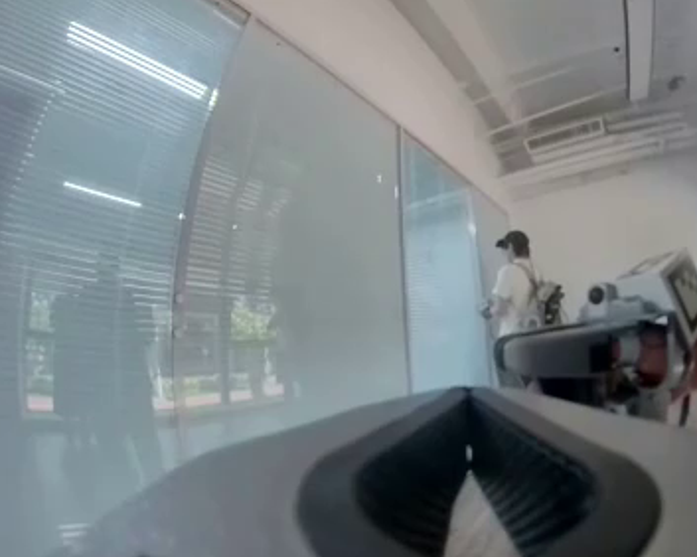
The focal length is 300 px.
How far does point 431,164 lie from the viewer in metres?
1.89

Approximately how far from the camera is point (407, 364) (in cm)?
147.7

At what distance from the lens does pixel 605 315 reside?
0.605ft

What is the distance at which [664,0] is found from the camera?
29.43 inches

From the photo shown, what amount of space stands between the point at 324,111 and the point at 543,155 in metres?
2.42

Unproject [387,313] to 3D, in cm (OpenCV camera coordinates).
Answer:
(18.1, 16.6, 142.1)

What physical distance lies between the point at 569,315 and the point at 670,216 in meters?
1.54

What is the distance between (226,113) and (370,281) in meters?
0.88

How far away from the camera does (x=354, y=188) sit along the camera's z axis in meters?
1.36

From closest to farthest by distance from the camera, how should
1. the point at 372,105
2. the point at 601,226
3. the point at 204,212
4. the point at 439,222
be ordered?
1. the point at 204,212
2. the point at 372,105
3. the point at 439,222
4. the point at 601,226

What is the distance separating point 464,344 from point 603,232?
84.47 inches

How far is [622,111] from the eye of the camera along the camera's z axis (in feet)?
5.99

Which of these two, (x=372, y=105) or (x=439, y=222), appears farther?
(x=439, y=222)

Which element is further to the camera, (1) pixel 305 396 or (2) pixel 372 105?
(2) pixel 372 105

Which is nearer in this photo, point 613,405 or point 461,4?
point 613,405

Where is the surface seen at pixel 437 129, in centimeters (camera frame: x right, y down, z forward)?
(61.7, -112.8, 200.3)

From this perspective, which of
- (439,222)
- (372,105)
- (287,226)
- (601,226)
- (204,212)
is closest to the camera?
(204,212)

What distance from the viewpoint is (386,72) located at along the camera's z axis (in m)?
1.62

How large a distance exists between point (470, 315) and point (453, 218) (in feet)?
2.36

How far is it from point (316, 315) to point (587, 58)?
297.4cm

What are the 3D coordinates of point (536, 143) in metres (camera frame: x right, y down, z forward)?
(1.832, -1.385, 2.403)

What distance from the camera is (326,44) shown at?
1282 mm

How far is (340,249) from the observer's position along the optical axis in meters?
1.28
